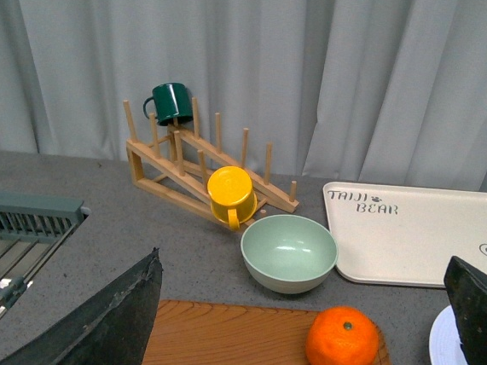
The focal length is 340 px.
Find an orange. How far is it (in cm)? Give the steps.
Location: (342, 344)
Edge pixels: (309, 329), (374, 361)
Size in the image = sqrt((374 - 309)^2 + (361 - 329)^2) = 72 px
True size: about 7.0 cm
Depth = focal length * true size / size in the image = 340 * 7.0 / 72 = 33.1 cm
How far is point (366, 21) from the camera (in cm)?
57.8
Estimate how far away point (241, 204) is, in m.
0.51
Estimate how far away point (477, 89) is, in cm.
63.3
